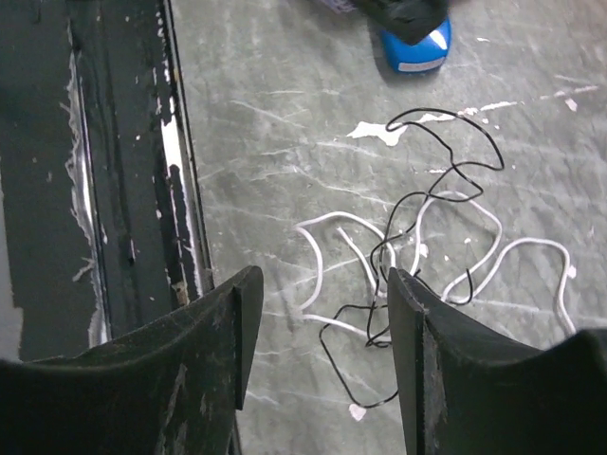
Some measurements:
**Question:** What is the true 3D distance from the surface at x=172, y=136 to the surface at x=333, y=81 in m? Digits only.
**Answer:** 0.114

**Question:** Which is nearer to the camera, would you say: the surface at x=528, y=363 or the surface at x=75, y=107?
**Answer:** surface at x=528, y=363

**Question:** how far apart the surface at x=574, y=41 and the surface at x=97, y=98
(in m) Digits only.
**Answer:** 0.328

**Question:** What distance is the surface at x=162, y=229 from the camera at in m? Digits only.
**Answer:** 0.273

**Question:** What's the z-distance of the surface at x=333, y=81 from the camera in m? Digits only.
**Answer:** 0.277

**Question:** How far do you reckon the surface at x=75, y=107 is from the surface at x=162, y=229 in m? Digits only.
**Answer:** 0.102

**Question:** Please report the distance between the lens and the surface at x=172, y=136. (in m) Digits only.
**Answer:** 0.281

